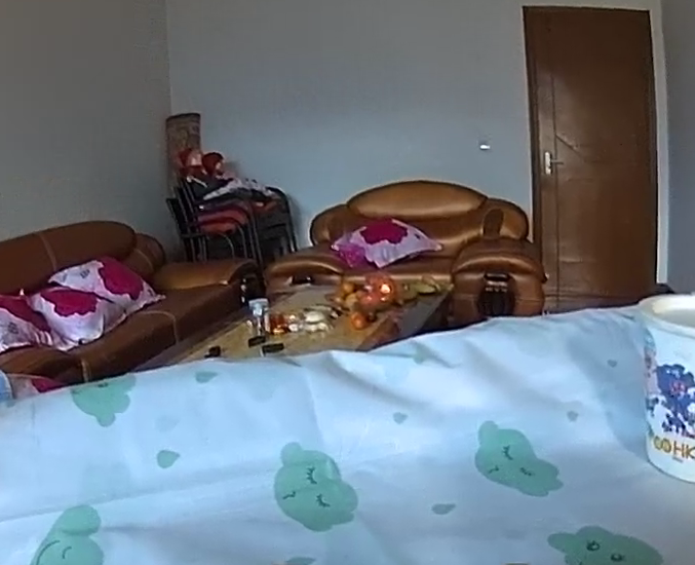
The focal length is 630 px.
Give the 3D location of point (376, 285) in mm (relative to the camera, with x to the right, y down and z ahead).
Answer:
(100, 9, 2211)

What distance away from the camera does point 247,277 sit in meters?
3.63

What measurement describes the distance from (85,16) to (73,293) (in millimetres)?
2144

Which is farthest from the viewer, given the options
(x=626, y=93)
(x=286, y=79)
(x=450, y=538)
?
(x=286, y=79)

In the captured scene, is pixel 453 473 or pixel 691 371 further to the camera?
pixel 453 473

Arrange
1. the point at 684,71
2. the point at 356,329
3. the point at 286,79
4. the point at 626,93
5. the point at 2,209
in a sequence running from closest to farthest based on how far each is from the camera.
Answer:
the point at 356,329, the point at 2,209, the point at 684,71, the point at 626,93, the point at 286,79

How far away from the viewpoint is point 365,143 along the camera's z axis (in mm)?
4342

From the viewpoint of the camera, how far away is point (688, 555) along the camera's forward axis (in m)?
0.24

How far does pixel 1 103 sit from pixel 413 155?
2655mm

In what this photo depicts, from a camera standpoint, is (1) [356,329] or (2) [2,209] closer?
(1) [356,329]

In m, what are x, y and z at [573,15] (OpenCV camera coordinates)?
(1.479, -1.924, 3.895)

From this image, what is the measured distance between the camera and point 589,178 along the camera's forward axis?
159.47 inches

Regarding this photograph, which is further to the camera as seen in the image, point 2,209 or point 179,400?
point 2,209

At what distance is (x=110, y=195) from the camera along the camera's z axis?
12.784 ft

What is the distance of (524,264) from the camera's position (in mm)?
3319

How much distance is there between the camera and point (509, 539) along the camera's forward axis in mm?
278

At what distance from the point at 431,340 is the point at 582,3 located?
14.029 ft

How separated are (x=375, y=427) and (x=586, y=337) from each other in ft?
0.57

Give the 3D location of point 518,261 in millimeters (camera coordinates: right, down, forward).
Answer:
(920, -132, 3329)

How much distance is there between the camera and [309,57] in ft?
14.26

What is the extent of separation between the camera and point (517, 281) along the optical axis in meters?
3.27

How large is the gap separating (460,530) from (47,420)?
254mm

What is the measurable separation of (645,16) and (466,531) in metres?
4.48
